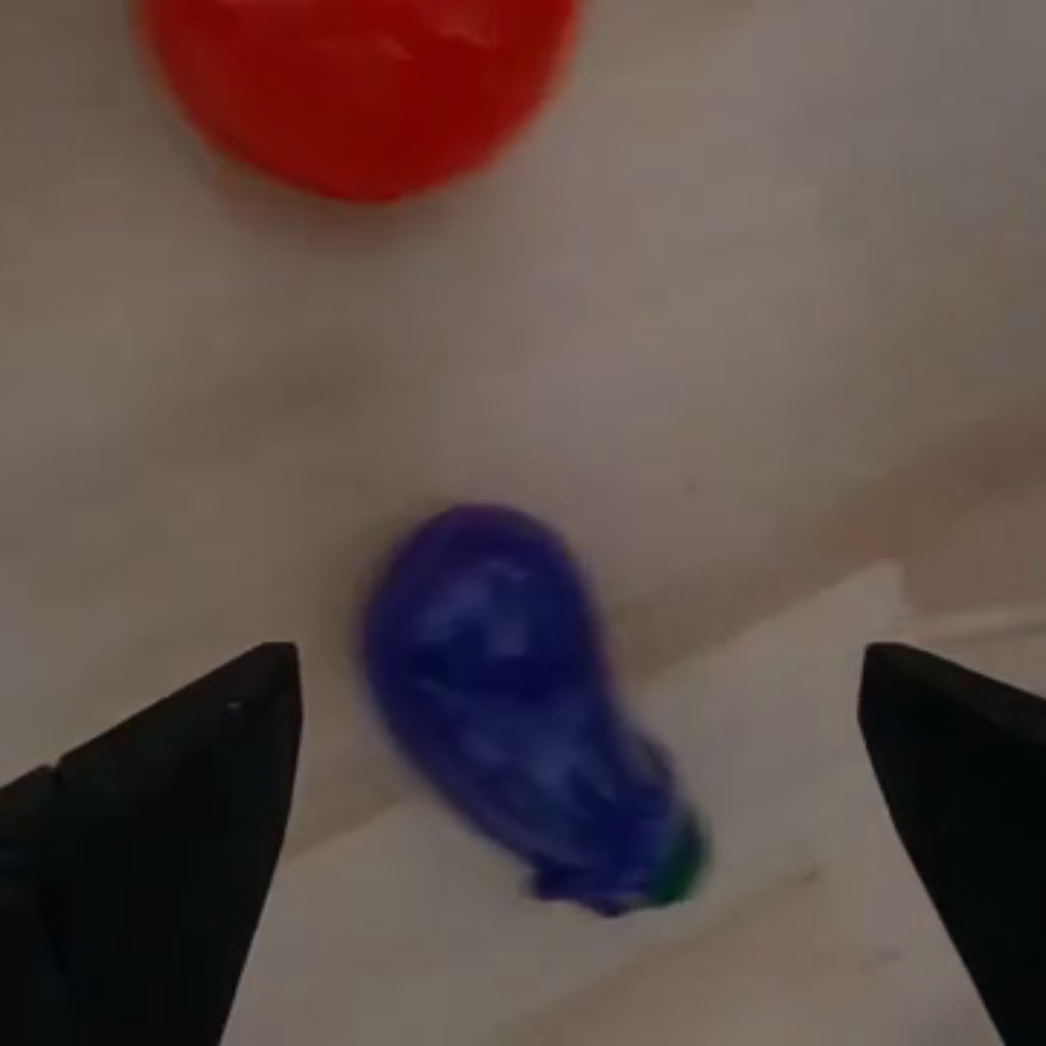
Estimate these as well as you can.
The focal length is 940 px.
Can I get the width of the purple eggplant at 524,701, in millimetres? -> 30
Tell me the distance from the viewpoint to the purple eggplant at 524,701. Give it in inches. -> 5.0
